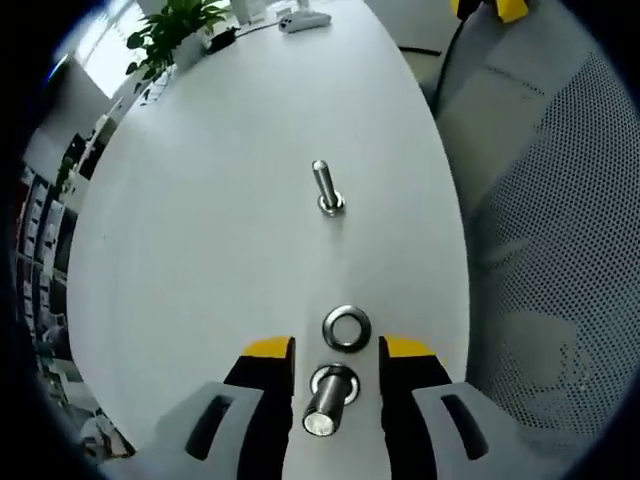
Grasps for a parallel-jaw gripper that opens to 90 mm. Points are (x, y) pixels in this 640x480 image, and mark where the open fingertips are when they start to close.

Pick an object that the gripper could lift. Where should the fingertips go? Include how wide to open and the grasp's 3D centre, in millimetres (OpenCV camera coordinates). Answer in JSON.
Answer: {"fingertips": [[306, 193], [349, 183]], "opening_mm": 31, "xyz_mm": [-3, -40, 148]}

